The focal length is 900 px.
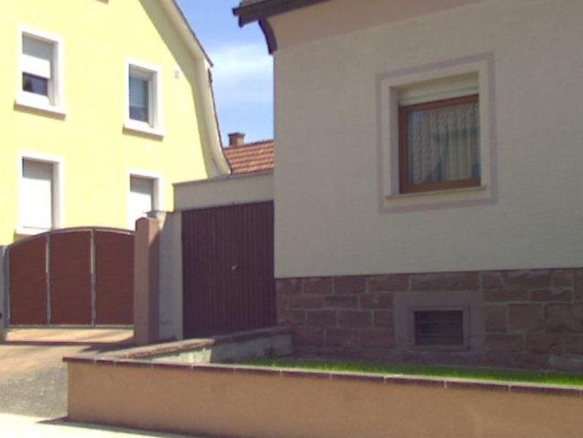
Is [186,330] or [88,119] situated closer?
[186,330]

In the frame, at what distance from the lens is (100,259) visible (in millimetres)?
14530

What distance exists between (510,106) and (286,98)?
2.91 m

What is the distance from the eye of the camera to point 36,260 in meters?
15.4

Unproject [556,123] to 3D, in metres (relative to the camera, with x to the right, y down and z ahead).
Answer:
(2.73, -0.96, 10.18)

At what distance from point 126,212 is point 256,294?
8805 mm

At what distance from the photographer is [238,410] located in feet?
24.8

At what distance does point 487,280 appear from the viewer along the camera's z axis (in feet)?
34.4

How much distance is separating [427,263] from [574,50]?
2682mm

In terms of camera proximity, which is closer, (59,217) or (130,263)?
(130,263)

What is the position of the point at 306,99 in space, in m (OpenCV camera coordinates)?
(0.16, -1.48, 11.87)

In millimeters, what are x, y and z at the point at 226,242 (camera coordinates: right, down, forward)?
(-973, 347, 13235)

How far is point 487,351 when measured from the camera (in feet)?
34.2

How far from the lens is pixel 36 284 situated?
50.5 feet

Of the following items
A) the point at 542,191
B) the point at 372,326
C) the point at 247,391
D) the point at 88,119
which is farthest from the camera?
the point at 88,119

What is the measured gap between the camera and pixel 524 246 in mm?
10289

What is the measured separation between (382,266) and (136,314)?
13.4 feet

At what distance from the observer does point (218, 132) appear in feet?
77.8

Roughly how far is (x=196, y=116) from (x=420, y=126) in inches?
499

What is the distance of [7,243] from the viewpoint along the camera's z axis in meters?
17.7

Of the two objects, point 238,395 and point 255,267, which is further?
point 255,267

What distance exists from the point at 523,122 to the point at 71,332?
8082 millimetres

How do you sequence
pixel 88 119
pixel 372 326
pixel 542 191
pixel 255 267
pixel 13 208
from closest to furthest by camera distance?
pixel 542 191 → pixel 372 326 → pixel 255 267 → pixel 13 208 → pixel 88 119
